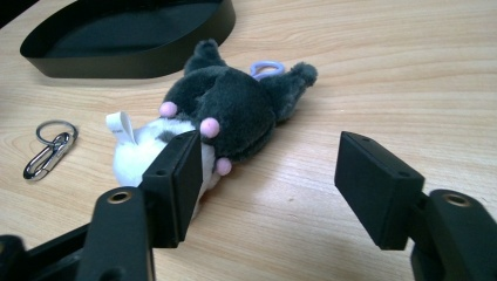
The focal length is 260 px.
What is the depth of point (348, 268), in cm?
11.7
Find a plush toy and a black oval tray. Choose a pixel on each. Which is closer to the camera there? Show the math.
Plush toy: at (226, 104), depth ≈ 12.8 cm
Black oval tray: at (106, 38), depth ≈ 34.1 cm
Comparison: 12.8 < 34.1
Closer to the camera: plush toy
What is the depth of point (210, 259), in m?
0.135
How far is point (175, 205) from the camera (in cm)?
7.1
